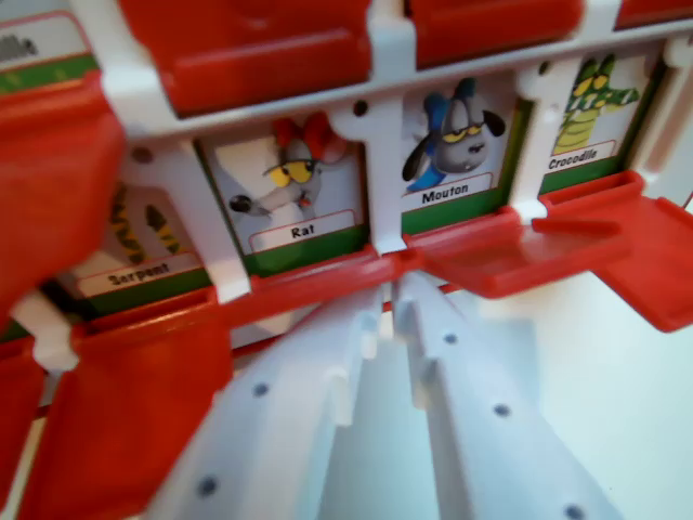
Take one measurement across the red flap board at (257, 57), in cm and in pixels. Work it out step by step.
Physical size ≈ 2.5 cm
Edge pixels: (153, 57), (369, 57)
Apparent size = 369 − 153 = 216 px
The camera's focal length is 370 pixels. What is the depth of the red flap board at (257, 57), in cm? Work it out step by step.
Depth = focal length × physical size / apparent size = 370 × 2.5 / 216 = 4.3 cm
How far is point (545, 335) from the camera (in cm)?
10.3
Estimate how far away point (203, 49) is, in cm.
4.2
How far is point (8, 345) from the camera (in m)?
0.066
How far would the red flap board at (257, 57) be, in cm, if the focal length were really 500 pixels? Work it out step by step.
Depth = focal length × physical size / apparent size = 500 × 2.5 / 216 = 5.8 cm
